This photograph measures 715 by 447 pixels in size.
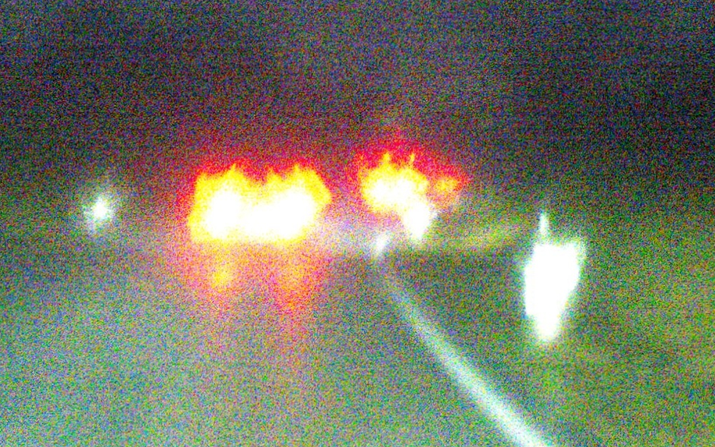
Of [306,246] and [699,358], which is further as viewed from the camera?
[306,246]

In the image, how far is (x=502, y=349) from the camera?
22075 mm

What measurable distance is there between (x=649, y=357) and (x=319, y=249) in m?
23.4

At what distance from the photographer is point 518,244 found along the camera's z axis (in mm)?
21792

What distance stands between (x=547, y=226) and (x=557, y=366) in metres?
2.65

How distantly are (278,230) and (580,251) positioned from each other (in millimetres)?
23069

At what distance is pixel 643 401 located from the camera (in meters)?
17.4

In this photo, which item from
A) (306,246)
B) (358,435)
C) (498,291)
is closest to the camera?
(358,435)

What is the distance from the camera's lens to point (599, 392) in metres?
17.2

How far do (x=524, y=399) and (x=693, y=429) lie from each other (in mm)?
2226

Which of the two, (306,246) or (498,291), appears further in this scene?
(306,246)

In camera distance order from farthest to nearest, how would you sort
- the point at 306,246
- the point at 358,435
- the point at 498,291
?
the point at 306,246
the point at 498,291
the point at 358,435

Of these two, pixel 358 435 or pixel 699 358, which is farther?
pixel 699 358

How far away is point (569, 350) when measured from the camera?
21593mm

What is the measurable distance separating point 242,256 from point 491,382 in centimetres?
2614

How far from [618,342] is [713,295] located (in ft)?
26.9

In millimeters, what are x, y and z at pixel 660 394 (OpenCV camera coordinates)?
(2216, 1239, 17725)

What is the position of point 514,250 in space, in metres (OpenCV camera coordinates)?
(1.42, 0.24, 21.97)

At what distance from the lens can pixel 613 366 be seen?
2086 centimetres

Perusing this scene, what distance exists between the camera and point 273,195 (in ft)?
147

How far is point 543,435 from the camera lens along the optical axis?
15.1 m

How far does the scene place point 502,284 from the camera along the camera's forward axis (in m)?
21.8

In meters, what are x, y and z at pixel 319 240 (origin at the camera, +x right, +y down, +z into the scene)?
(-0.71, 0.32, 44.75)
